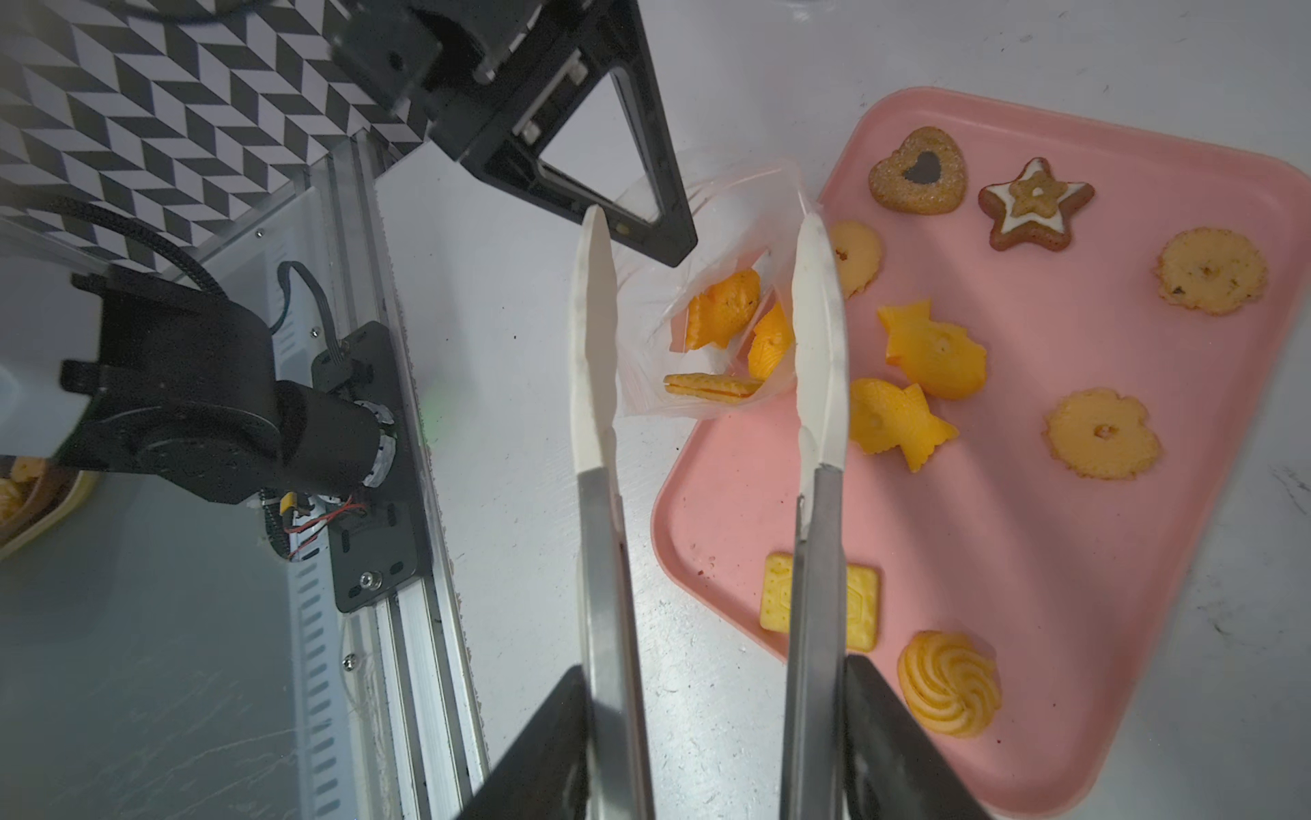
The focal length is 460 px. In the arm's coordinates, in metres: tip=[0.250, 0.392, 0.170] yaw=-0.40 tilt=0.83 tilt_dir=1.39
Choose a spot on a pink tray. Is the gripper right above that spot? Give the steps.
Pink tray: at (1021, 553)
Going straight down, the gripper lands at: (765, 638)
Error right in the image ≈ 0.118 m
Error up in the image ≈ 0.036 m
Image right, in the arm's axes = (cos(yaw), sin(yaw)) = (cos(-0.40), sin(-0.40)) = (0.921, -0.389)
Image up, in the arm's axes = (-sin(yaw), cos(yaw)) = (0.389, 0.921)
Move = error right · image right + error up · image up = 0.118 · (0.921, -0.389) + 0.036 · (0.389, 0.921) = (0.123, -0.013) m
Goal = tip + move = (0.250, 0.392) + (0.123, -0.013) = (0.373, 0.379) m
Distance to move = √(0.123² + (-0.013)²) = 0.124 m
Lined up (within 0.02 m)? 0.124 ≥ 0.02, so no
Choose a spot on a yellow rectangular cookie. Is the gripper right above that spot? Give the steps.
Yellow rectangular cookie: at (862, 579)
Going straight down, the gripper lands at: (765, 638)
Error right in the image ≈ 0.048 m
Error up in the image ≈ 0.026 m
Image right, in the arm's axes = (cos(yaw), sin(yaw)) = (cos(-0.40), sin(-0.40)) = (0.921, -0.389)
Image up, in the arm's axes = (-sin(yaw), cos(yaw)) = (0.389, 0.921)
Move = error right · image right + error up · image up = 0.048 · (0.921, -0.389) + 0.026 · (0.389, 0.921) = (0.054, 0.005) m
Goal = tip + move = (0.250, 0.392) + (0.054, 0.005) = (0.304, 0.397) m
Distance to move = √(0.054² + 0.005²) = 0.054 m
Lined up (within 0.02 m)? 0.054 ≥ 0.02, so no
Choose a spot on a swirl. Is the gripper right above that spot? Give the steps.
Swirl: at (944, 673)
Going straight down, the gripper lands at: (765, 638)
Error right in the image ≈ 0.077 m
Error up in the image ≈ -0.011 m
Image right, in the arm's axes = (cos(yaw), sin(yaw)) = (cos(-0.40), sin(-0.40)) = (0.921, -0.389)
Image up, in the arm's axes = (-sin(yaw), cos(yaw)) = (0.389, 0.921)
Move = error right · image right + error up · image up = 0.077 · (0.921, -0.389) + (-0.011) · (0.389, 0.921) = (0.067, -0.040) m
Goal = tip + move = (0.250, 0.392) + (0.067, -0.040) = (0.317, 0.352) m
Distance to move = √(0.067² + (-0.040)²) = 0.078 m
Lined up (within 0.02 m)? 0.078 ≥ 0.02, so no
